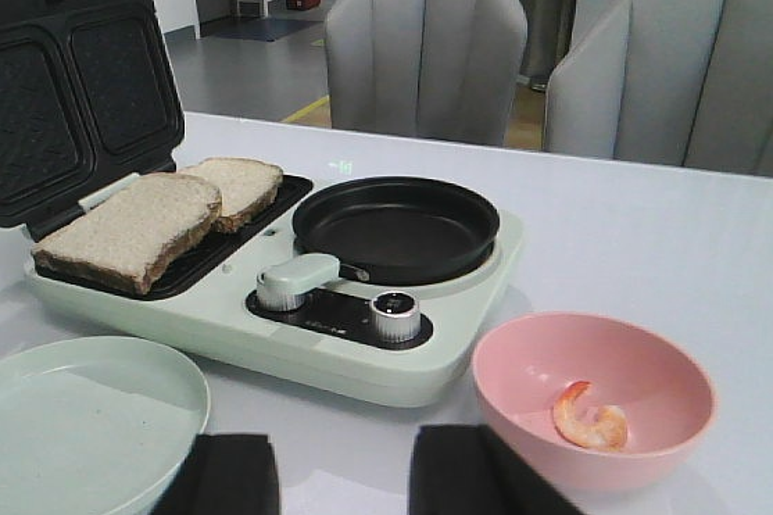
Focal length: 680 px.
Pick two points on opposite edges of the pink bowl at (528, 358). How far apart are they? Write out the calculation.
Physical size ≈ 13.0 cm
Opposite edges: (509, 322), (674, 467)
Size in pixels = √((674 − 509)² + (467 − 322)²) = 220 px
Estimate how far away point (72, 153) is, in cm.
59.5
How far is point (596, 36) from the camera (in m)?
1.185
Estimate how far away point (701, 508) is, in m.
0.388
